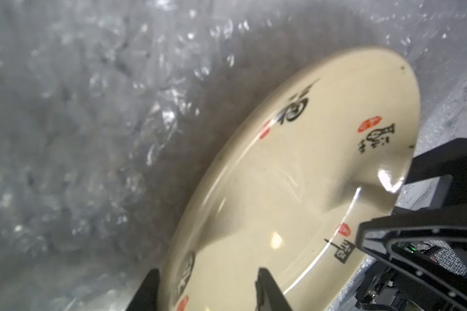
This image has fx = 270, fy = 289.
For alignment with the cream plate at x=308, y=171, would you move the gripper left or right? Right.
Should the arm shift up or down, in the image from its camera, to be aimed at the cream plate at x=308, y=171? Up.
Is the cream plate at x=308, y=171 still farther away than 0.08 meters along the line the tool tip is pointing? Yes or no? No.
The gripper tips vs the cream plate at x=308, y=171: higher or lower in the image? Lower.
